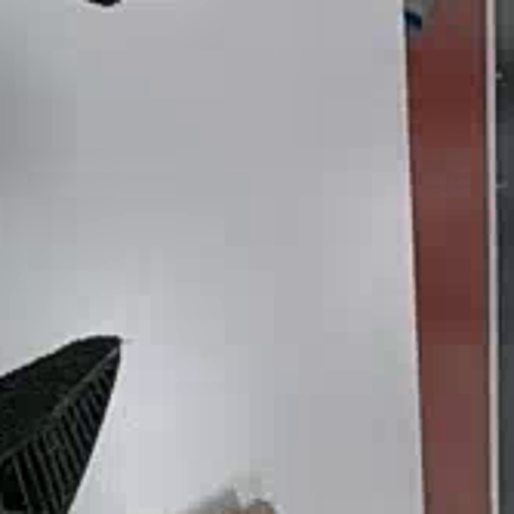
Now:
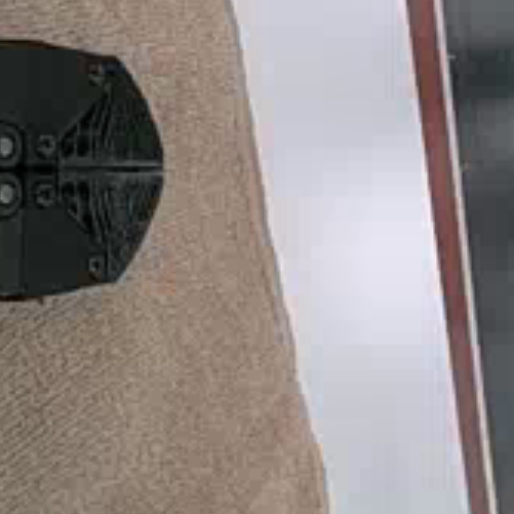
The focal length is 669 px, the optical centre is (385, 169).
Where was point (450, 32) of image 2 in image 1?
[500, 44]
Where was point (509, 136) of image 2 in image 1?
out of view
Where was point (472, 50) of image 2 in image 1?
out of view
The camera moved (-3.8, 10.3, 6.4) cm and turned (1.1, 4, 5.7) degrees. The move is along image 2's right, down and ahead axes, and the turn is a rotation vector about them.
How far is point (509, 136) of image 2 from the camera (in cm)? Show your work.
In image 1: out of view, so can't triangulate
Estimated depth: about 397.5 cm
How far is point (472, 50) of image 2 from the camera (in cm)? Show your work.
In image 1: out of view, so can't triangulate
Estimated depth: about 344.6 cm
